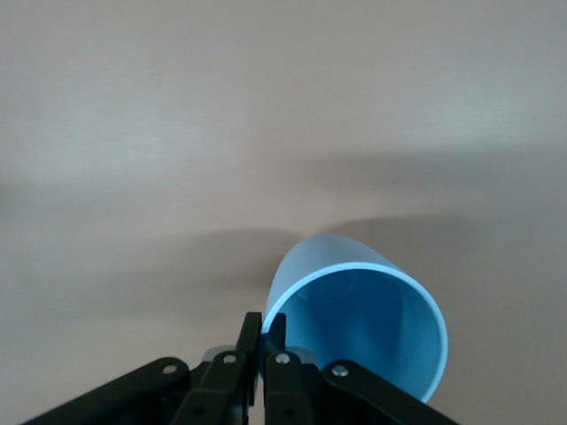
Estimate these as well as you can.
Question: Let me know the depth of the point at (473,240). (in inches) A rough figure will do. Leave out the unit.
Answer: 11

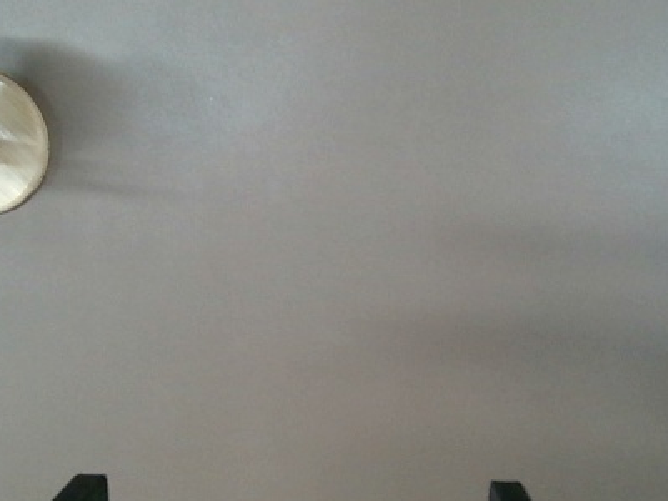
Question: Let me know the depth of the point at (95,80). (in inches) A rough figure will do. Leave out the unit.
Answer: 23

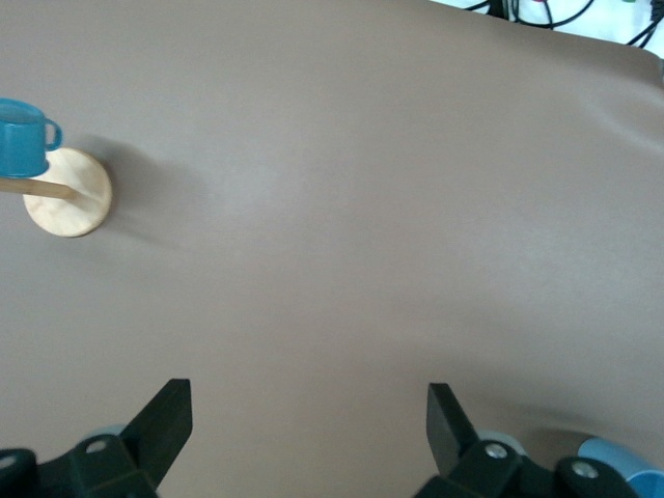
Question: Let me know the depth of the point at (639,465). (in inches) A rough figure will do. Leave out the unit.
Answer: 20

